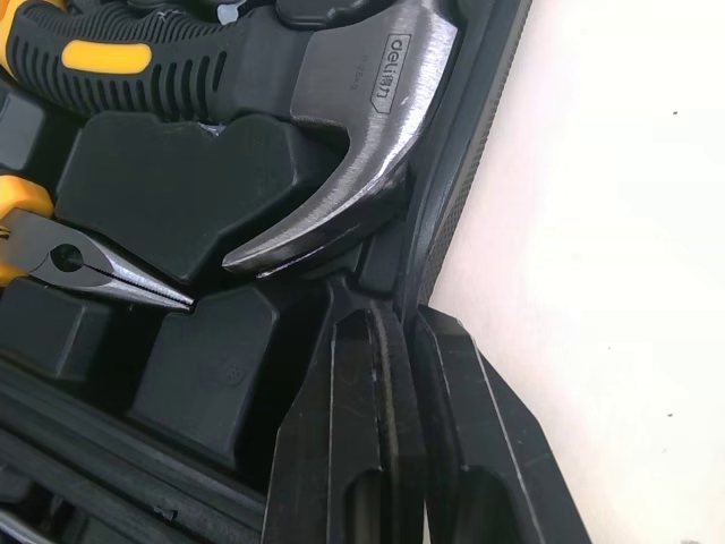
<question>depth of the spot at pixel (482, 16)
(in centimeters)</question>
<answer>About 10 cm</answer>
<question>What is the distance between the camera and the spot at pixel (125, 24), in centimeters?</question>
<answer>About 14 cm</answer>
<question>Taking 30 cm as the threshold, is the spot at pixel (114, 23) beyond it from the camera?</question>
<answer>No</answer>
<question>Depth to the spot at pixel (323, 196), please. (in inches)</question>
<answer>About 4 in</answer>
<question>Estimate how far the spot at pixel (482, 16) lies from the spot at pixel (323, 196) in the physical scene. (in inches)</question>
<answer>About 2 in</answer>
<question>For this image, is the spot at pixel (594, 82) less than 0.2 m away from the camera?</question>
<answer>Yes</answer>
